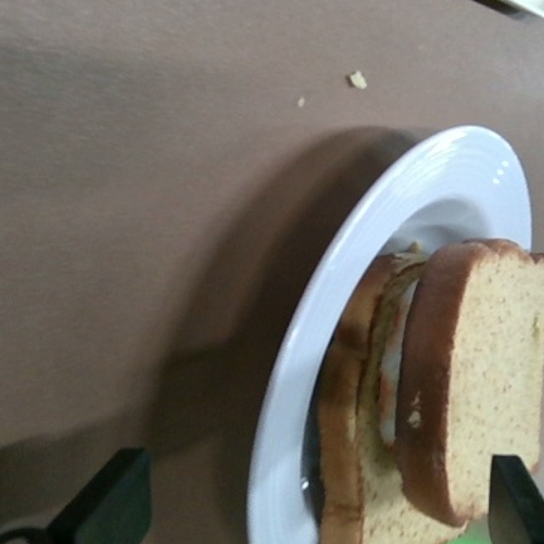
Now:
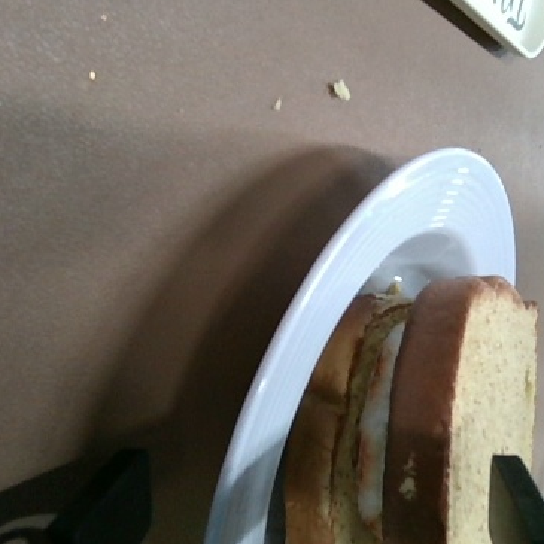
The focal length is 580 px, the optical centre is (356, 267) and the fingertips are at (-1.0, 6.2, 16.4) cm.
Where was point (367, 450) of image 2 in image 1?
[387, 388]
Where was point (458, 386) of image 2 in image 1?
[457, 338]
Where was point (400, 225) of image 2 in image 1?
[411, 200]
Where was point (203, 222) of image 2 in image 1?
[242, 207]
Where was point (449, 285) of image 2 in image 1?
[454, 251]
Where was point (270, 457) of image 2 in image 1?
[303, 394]
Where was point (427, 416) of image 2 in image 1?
[430, 362]
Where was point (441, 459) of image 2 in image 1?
[441, 397]
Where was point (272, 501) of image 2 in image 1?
[306, 429]
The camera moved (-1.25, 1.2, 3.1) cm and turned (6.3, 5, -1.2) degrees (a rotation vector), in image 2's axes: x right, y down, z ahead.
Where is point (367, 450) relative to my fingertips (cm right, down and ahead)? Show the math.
Match in image 1: (387, 388)
Lens distortion: small
With the camera's turn undone = (387, 388) rotated by (-6.3, -5, 1.2) degrees = (333, 456)
Shift in x = 333 - 367 = -34 px
Pixels from centre = 333 - 356 = -23 px
Depth = (focal length × move right - pixels from centre × move ahead) / shift = (580 × (-1.25) - (-23) × 3.1) / (-34) = (-725 - (-71.3)) / (-34) = -653.7 / (-34) = 19.2 cm
Right of the camera = (x - centre x) × depth / focal length = (367 - 356) × 19.2 / 580 = 0.4 cm
Down from the camera = (y - centre y) × depth / focal length = (450 - 267) × 19.2 / 580 = 6.1 cm
Offset = (right, down, depth) - fingertips = (0.4, 6.1, 19.2) - (-1.0, 6.2, 16.4) = (1.4, -0.1, 2.8) cm
Between the fingers? no
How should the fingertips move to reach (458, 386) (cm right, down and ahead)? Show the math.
Match in image 1: (457, 338)
Lens distortion: small
With the camera's turn undone = (457, 338) rotated by (-6.3, -5, 1.2) degrees = (405, 404)
Shift in x = 405 - 458 = -53 px
Pixels from centre = 405 - 356 = 49 px
Depth = (focal length × move right - pixels from centre × move ahead) / shift = (580 × (-1.25) - 49 × 3.1) / (-53) = (-725 - 151.9) / (-53) = -876.9 / (-53) = 16.5 cm
Right of the camera = (x - centre x) × depth / focal length = (458 - 356) × 16.5 / 580 = 2.9 cm
Down from the camera = (y - centre y) × depth / focal length = (386 - 267) × 16.5 / 580 = 3.4 cm
Offset = (right, down, depth) - fingertips = (2.9, 3.4, 16.5) - (-1.0, 6.2, 16.4) = (3.9, -2.8, 0.1) cm
Between the fingers? no
